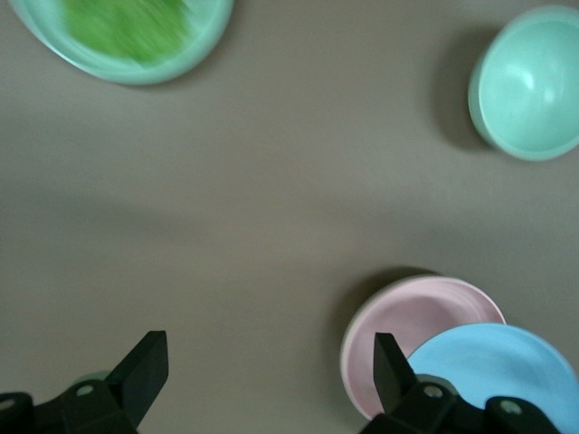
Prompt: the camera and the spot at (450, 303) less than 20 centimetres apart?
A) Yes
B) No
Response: B) No

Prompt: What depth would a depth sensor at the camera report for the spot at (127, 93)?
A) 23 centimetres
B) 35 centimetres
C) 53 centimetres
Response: B) 35 centimetres

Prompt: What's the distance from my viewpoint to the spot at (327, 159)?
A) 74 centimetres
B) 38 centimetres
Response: B) 38 centimetres

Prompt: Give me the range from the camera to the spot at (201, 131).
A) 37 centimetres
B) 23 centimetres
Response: A) 37 centimetres

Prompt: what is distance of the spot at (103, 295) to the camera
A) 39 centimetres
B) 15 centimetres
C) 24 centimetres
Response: A) 39 centimetres

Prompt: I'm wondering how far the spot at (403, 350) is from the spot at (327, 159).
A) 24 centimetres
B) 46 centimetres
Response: A) 24 centimetres

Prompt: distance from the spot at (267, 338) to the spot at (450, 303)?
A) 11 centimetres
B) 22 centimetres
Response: B) 22 centimetres

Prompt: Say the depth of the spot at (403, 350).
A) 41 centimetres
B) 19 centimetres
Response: A) 41 centimetres

